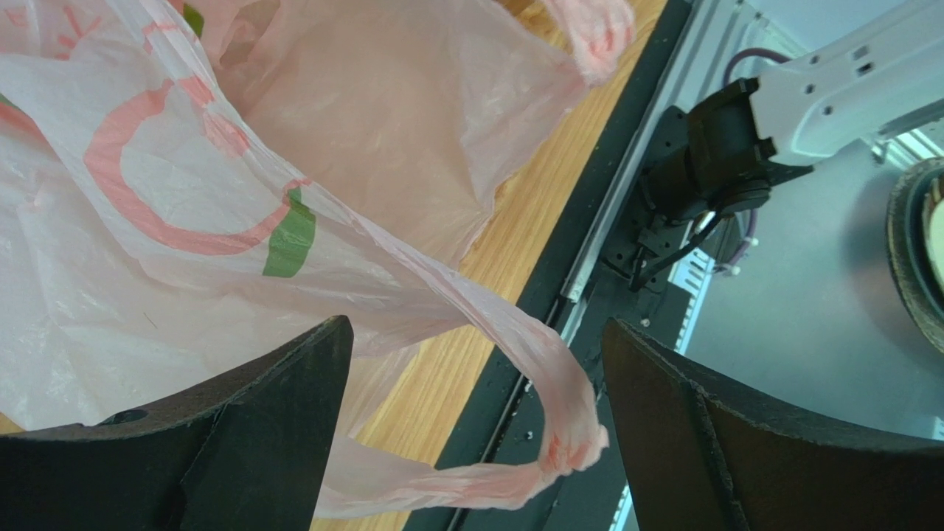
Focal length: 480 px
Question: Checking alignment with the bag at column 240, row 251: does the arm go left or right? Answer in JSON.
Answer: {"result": "left"}

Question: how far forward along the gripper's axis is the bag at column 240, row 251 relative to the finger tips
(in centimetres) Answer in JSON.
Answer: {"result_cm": 12}

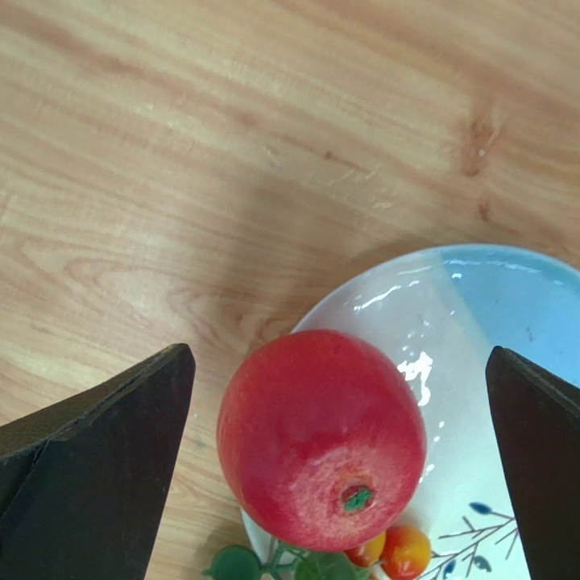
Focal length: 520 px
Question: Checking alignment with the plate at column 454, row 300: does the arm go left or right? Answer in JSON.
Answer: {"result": "right"}

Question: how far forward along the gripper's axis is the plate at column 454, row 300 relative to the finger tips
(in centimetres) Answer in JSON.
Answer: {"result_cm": 7}

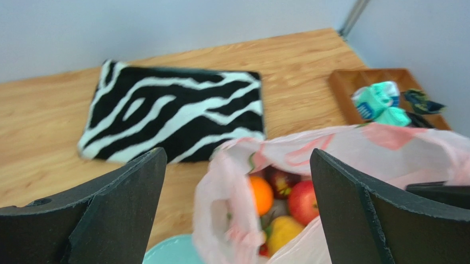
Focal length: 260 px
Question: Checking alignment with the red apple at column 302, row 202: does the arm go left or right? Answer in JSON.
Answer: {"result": "right"}

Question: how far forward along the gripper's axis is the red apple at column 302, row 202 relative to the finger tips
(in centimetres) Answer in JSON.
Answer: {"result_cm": 9}

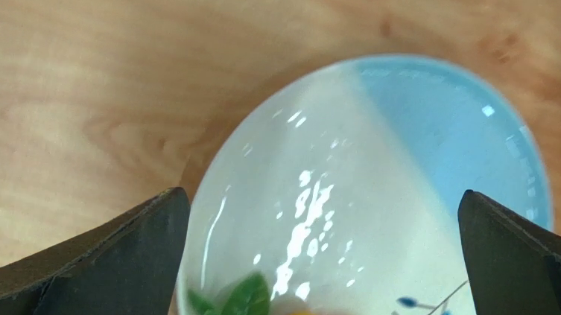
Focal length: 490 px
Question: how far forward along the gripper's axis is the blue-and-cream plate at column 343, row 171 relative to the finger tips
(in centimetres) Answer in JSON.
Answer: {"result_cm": 6}

